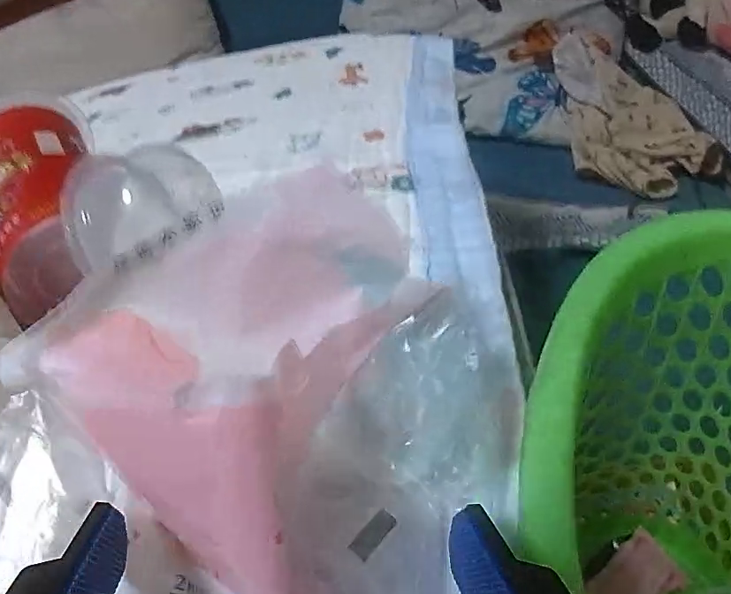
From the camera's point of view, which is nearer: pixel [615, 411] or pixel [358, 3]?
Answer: Pixel [615, 411]
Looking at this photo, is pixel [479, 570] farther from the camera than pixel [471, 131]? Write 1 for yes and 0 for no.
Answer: 0
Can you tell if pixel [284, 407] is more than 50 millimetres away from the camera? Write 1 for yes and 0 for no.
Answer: 1
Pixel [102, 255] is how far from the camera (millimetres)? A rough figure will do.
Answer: 169 millimetres
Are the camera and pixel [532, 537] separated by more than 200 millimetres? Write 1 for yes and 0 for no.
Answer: 0
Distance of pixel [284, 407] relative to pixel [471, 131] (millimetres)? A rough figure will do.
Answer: 933 millimetres
